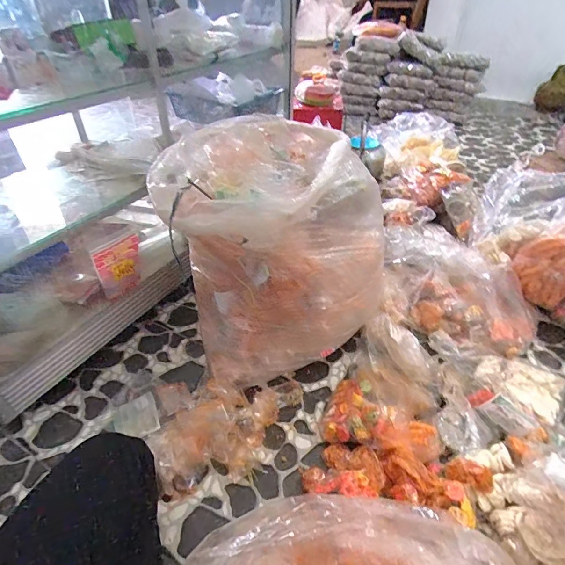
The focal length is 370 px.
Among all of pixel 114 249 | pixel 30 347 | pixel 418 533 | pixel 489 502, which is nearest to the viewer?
pixel 418 533

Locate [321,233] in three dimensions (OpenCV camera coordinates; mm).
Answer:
(71, -89, 665)

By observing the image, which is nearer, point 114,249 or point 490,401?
point 490,401

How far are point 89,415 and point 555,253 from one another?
116.6 centimetres

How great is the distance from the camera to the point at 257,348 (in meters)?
0.835

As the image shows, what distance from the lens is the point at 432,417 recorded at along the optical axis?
2.442ft

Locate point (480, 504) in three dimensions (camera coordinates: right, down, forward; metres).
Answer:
(0.354, 0.398, 0.658)

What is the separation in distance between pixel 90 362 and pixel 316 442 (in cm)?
59.5

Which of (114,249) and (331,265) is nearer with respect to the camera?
(331,265)

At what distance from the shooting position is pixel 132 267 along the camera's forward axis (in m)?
0.889

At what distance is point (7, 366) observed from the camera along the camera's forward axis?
0.705 m

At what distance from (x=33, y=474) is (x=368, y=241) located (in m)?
0.794

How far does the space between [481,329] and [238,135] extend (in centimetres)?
72.3

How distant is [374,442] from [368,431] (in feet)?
0.104

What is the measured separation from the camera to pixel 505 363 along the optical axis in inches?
33.51

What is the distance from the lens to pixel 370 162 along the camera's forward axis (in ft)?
5.355

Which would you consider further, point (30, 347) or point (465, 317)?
point (465, 317)

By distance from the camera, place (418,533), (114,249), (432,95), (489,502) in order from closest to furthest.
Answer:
1. (418,533)
2. (489,502)
3. (114,249)
4. (432,95)

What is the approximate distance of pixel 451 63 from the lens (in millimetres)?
2155

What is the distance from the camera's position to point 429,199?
132.2cm

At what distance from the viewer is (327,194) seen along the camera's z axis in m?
0.628

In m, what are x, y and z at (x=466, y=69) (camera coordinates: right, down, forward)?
(1.073, -1.243, 2.154)

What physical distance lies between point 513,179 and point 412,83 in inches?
58.42
